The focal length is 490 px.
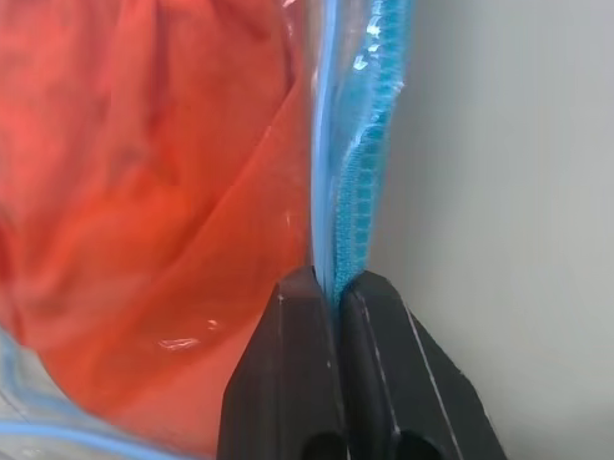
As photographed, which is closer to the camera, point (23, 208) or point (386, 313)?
point (386, 313)

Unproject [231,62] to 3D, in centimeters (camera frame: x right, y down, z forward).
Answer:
(-1.9, -4.1, 12.2)

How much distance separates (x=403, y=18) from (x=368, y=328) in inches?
2.26

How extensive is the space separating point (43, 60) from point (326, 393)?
15.0 centimetres

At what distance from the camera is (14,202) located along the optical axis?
160mm

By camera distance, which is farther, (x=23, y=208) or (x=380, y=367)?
(x=23, y=208)

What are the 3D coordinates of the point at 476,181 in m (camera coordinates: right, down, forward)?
(0.037, -0.011, 0.112)

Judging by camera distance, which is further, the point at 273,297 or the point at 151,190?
the point at 151,190

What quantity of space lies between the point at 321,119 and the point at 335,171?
0.035 feet

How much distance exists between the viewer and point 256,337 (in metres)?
0.071

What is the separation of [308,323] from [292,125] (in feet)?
0.167

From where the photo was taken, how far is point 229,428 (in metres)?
0.060

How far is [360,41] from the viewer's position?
90 millimetres

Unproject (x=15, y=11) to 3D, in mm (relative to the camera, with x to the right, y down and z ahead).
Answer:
(-98, -74, 160)

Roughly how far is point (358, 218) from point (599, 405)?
0.060 metres

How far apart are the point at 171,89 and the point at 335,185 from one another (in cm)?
6.7

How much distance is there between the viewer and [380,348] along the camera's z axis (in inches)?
2.69

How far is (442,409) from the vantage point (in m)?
0.062

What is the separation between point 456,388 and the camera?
0.213 ft

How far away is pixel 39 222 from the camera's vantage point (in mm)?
156

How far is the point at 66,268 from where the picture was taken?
14.5 centimetres
